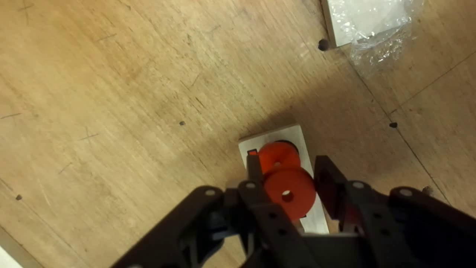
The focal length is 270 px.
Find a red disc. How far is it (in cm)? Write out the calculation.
Location: (288, 181)
Edge pixels: (272, 169), (310, 207)
Apparent size = sqrt((310 - 272)^2 + (207 - 169)^2) = 54 px
Real size ≈ 3.1 cm
Depth = focal length * real size / apparent size = 270 * 3.1 / 54 = 15.5 cm
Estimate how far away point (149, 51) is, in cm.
22.2
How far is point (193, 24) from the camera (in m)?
0.22
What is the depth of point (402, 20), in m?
0.19
